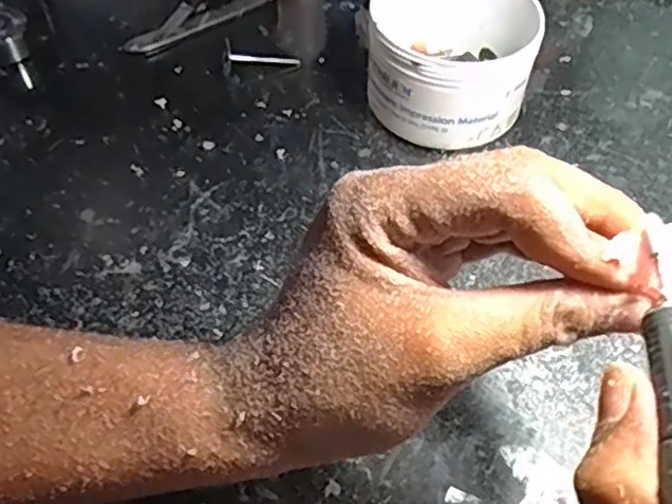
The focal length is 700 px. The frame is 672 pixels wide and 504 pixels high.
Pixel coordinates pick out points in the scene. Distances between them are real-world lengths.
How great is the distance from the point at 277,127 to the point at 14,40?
0.165 meters

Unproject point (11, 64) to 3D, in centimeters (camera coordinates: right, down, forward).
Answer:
(-19.0, -11.0, 43.4)

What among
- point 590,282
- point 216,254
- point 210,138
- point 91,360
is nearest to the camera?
point 590,282

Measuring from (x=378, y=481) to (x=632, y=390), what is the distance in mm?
134

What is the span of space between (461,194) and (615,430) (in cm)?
7.1

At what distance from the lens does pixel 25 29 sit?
43.5cm

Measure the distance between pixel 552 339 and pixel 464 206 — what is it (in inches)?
1.86

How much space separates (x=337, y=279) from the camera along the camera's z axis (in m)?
0.199

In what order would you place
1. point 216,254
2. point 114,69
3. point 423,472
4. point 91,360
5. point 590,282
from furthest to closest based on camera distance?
1. point 114,69
2. point 216,254
3. point 423,472
4. point 91,360
5. point 590,282

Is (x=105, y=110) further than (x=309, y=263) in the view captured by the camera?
Yes

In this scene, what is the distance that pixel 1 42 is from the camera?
429 millimetres

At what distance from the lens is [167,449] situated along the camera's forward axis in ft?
0.728

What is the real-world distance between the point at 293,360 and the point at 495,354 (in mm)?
59

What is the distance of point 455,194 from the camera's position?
185 mm

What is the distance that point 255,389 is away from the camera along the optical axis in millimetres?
214

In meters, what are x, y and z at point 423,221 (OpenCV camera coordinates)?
(0.024, -0.008, 0.191)

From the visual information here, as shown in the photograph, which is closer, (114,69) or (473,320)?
(473,320)

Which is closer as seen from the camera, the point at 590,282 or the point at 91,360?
the point at 590,282

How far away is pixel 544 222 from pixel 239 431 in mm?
111

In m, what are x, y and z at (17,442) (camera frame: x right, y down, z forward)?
(-0.099, 0.060, 0.226)

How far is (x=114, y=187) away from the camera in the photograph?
374mm

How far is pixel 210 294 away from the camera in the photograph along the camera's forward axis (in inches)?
13.13

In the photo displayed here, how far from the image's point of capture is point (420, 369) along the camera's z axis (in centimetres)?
19.2
